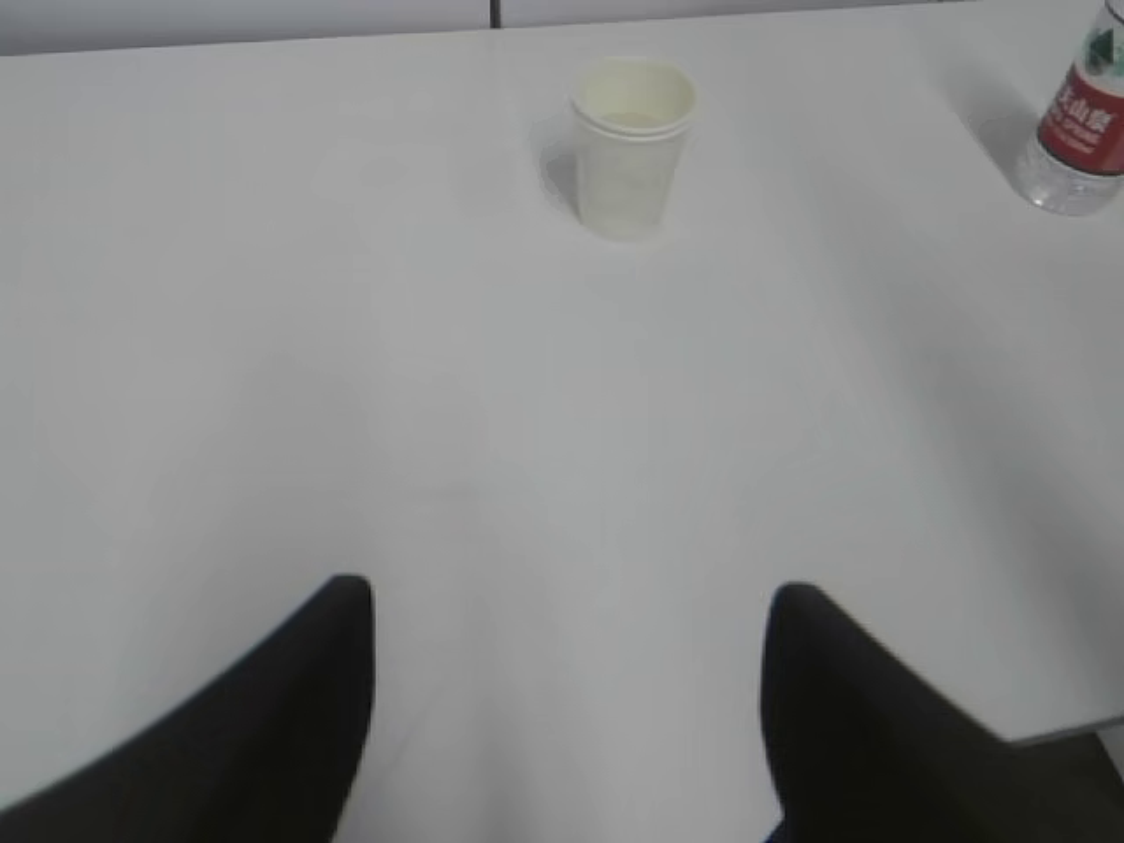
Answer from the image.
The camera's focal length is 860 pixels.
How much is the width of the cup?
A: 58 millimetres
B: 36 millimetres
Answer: A
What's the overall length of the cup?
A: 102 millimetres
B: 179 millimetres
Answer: A
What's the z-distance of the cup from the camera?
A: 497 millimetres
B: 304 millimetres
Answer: A
